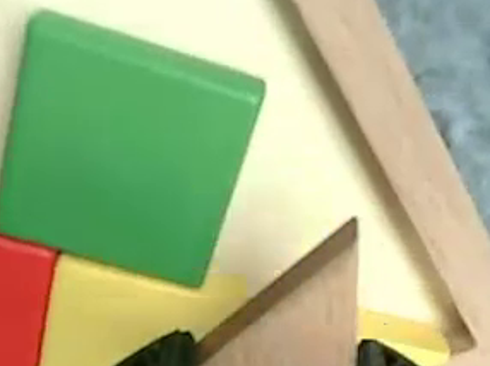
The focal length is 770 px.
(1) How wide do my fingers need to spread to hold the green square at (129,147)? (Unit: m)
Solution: roughly 0.035 m
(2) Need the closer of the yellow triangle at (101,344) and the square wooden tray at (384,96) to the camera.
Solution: the square wooden tray
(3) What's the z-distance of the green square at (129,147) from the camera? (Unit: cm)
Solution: roughly 11.7 cm
